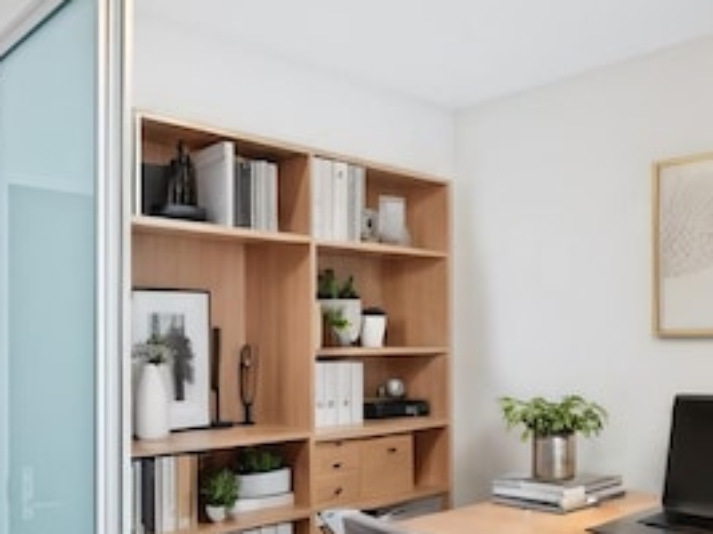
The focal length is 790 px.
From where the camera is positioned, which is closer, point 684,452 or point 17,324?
point 17,324

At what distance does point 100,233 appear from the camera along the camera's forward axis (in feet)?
5.83

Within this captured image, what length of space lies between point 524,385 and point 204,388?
147 centimetres

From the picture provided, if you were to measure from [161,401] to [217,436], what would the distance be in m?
0.25

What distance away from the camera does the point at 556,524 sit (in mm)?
2516

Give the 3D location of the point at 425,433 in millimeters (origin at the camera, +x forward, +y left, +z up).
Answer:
(3847, -334, -832)

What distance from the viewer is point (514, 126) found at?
3.84 meters

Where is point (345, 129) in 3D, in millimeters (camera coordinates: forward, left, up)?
(3690, 60, 609)

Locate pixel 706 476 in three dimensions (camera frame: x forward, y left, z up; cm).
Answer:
(259, -113, -69)

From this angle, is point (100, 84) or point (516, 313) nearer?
point (100, 84)

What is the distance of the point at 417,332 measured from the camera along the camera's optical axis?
12.8 feet

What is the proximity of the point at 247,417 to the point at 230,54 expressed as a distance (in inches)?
59.5

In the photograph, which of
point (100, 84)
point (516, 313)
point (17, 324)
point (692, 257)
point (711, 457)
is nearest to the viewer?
point (100, 84)

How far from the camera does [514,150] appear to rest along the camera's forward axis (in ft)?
12.5

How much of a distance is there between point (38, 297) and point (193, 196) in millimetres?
1093

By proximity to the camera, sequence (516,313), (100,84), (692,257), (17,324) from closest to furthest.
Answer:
(100,84), (17,324), (692,257), (516,313)

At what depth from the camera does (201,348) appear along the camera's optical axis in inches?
126

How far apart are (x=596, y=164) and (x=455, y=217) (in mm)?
777

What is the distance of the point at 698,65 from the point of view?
322 centimetres

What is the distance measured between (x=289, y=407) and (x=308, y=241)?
27.3 inches

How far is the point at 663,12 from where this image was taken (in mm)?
2979

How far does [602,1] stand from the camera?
289 centimetres
